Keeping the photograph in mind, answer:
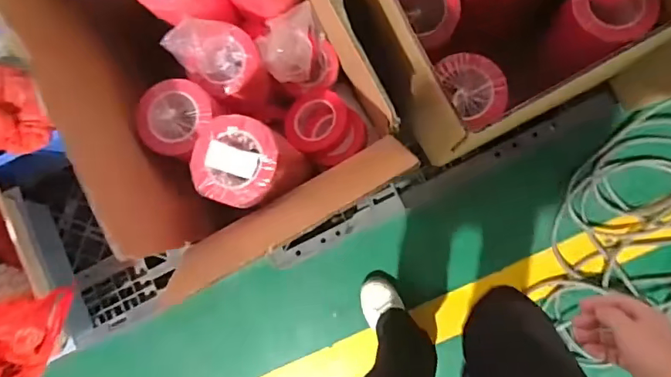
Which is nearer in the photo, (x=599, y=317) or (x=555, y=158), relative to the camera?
(x=599, y=317)

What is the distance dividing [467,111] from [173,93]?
1.501 ft

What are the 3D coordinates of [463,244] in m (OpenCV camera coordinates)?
(0.294, 0.126, 1.146)

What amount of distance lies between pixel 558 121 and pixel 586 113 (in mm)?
84

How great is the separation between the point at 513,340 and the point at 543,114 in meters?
0.552

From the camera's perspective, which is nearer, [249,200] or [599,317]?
[599,317]

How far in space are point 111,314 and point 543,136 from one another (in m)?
1.017

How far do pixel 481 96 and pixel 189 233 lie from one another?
0.538m

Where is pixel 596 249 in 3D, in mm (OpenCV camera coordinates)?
(590, 137, 1131)

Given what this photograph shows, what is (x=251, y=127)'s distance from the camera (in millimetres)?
685

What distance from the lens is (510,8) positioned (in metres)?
0.854

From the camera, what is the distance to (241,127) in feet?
2.253

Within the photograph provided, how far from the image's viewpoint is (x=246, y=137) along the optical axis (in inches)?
27.06

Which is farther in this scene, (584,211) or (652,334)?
(584,211)

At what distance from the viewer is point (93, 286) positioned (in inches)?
44.22

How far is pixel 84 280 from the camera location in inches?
44.33

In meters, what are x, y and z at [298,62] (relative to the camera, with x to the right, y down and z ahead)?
(-0.066, -0.223, 0.866)

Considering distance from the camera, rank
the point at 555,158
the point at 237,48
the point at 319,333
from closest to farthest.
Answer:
the point at 237,48, the point at 555,158, the point at 319,333

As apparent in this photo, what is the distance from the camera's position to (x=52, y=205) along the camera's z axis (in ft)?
3.675

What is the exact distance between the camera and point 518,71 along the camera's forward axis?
912 mm

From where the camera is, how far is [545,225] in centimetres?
113.0

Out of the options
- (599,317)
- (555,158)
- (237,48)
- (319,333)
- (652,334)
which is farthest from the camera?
(319,333)

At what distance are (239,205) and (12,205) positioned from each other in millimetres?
589
